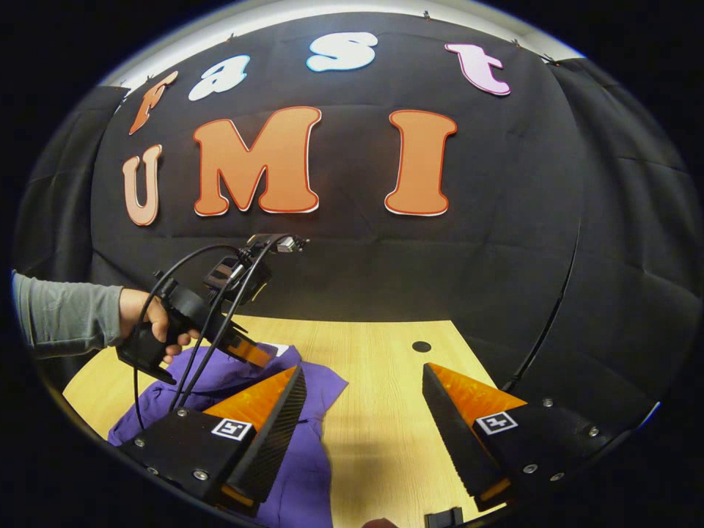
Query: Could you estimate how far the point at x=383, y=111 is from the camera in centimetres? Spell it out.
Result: Forty-three centimetres
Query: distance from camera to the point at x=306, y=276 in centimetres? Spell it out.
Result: Sixty-four centimetres
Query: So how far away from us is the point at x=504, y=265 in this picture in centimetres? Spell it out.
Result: Sixty centimetres
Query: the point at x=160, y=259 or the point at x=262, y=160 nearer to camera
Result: The point at x=262, y=160
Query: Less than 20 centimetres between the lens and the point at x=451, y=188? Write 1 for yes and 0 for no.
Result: 0
